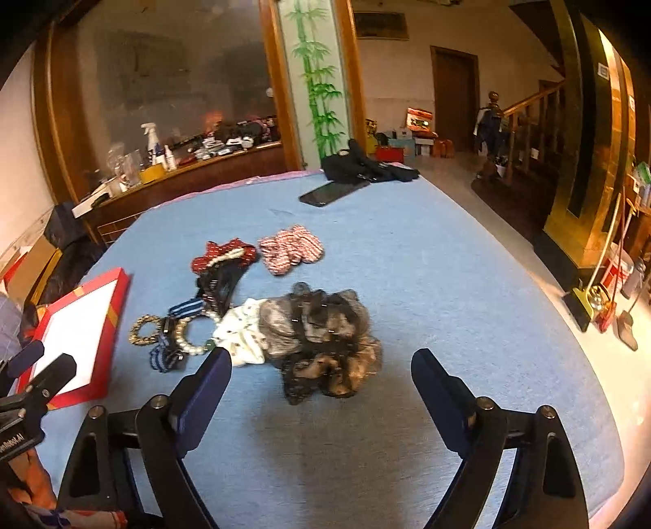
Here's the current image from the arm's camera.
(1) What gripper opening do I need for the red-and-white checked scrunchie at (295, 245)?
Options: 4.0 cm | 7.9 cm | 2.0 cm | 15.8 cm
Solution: 7.9 cm
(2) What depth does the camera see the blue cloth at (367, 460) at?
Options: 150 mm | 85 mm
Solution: 150 mm
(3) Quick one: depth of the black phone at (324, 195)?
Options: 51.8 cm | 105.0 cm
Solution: 51.8 cm
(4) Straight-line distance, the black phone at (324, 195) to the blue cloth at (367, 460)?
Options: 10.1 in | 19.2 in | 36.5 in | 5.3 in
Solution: 19.2 in
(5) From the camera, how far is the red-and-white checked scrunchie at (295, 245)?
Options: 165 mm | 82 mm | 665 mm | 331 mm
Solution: 331 mm
